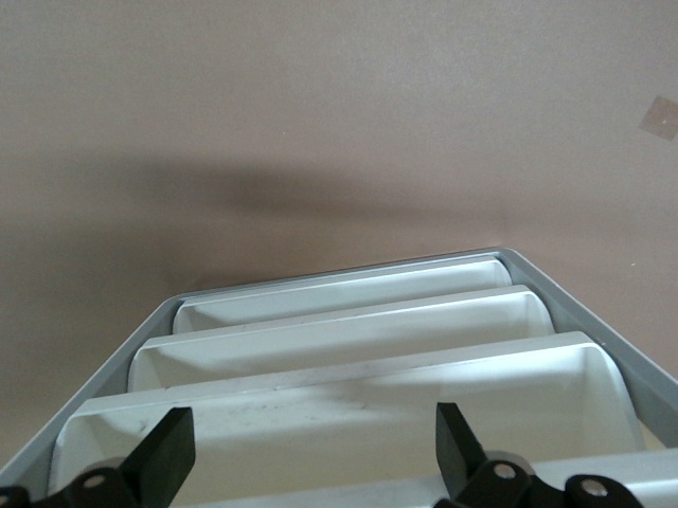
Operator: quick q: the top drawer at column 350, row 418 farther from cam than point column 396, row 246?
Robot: Nope.
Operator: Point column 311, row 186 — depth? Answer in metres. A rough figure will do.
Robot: 0.31
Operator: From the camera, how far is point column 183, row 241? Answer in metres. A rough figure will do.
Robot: 0.33
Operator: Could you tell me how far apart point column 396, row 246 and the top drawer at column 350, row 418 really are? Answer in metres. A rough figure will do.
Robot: 0.17
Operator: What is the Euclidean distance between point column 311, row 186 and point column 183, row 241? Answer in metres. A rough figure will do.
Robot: 0.11
